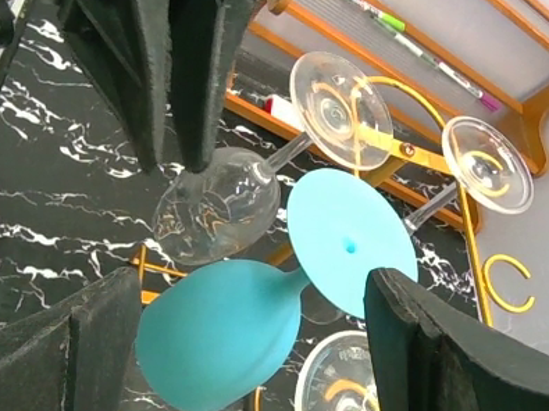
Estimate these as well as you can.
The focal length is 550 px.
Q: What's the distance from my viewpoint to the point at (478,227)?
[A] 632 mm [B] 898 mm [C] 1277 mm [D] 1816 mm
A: B
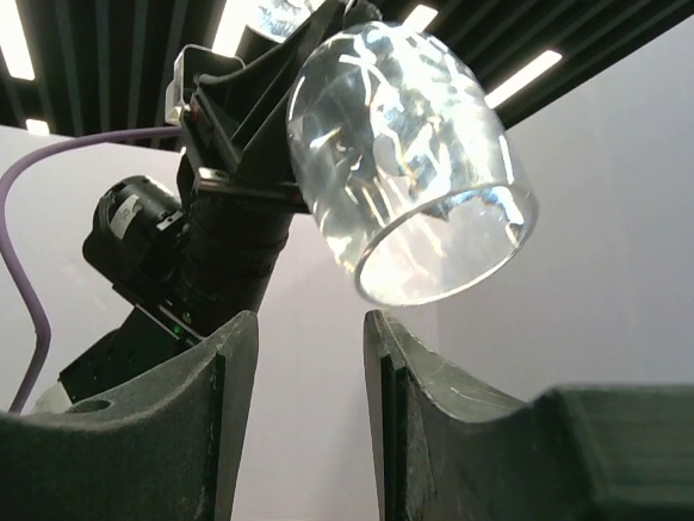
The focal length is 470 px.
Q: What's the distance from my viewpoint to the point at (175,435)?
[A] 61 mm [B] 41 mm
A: A
